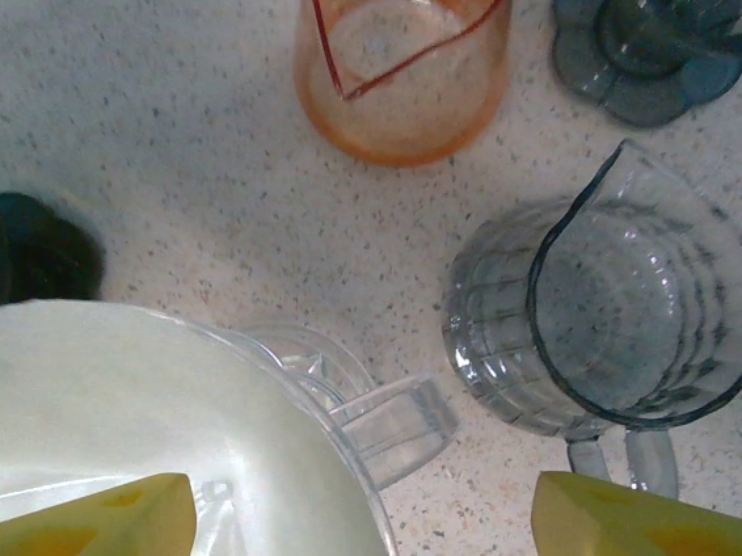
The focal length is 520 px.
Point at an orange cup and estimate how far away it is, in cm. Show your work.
Pixel: (399, 80)
Edge pixels: (295, 77), (506, 77)
Apparent size = 506 - 295 = 211 px
True size ≈ 10.8 cm
Depth = focal length * true size / apparent size = 520 * 10.8 / 211 = 26.6 cm
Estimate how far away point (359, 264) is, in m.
0.259
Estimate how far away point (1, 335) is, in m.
0.087
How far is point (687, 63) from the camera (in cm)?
24.8
